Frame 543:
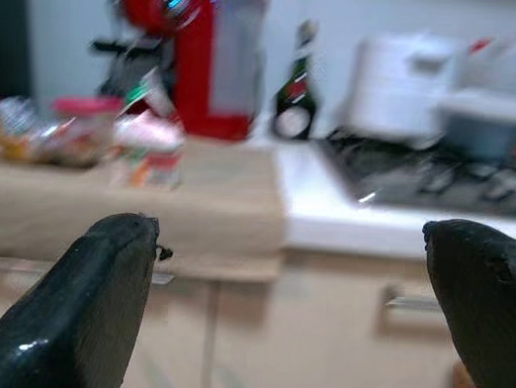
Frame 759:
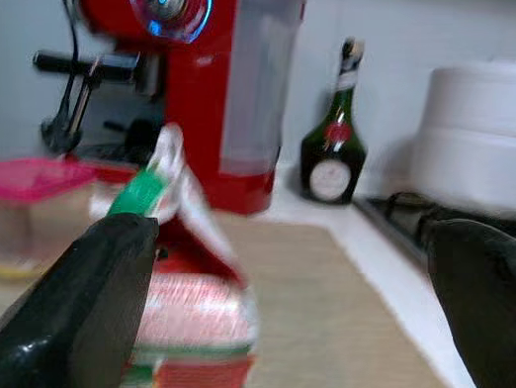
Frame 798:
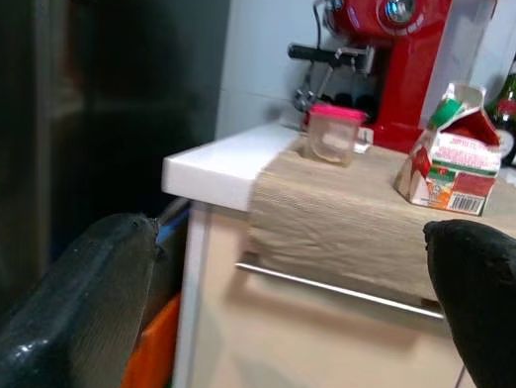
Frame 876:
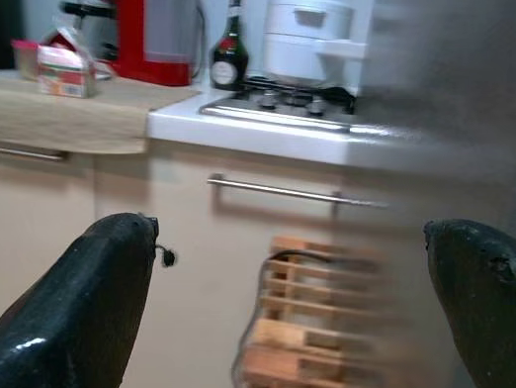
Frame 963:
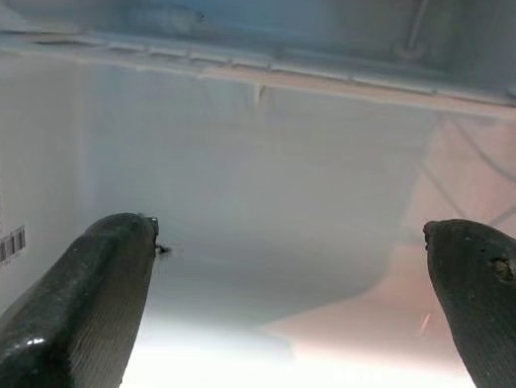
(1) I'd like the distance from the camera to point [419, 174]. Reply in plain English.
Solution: Seen from the camera, point [419, 174] lies at a depth of 325 millimetres.
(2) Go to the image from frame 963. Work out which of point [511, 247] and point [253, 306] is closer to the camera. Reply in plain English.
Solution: Checking point [511, 247] against point [253, 306], the one with less depth is point [511, 247].
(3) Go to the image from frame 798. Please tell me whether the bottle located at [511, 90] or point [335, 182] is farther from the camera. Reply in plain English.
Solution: In terms of distance to the camera, between the bottle located at [511, 90] and point [335, 182] the larger belongs to the bottle located at [511, 90].
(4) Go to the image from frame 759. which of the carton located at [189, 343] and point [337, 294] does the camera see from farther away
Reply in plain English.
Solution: When the carton located at [189, 343] and point [337, 294] are compared by camera distance, the farther is point [337, 294].
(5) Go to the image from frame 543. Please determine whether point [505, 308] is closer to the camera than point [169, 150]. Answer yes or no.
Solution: yes
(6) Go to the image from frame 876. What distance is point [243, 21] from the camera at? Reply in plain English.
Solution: The camera sees point [243, 21] at a depth of 1037 millimetres.
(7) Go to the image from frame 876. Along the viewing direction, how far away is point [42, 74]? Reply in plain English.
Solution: Point [42, 74] sits 604 millimetres from the camera.
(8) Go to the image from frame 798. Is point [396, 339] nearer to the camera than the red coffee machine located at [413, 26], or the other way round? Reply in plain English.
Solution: Of the red coffee machine located at [413, 26] and point [396, 339], the shallower in depth is point [396, 339].
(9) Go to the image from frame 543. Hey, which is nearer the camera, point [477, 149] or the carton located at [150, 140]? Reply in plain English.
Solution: Looking at point [477, 149] and the carton located at [150, 140], the camera sits closer to the carton located at [150, 140].
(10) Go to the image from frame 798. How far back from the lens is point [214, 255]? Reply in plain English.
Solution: Point [214, 255] has a depth from the camera of 426 millimetres.
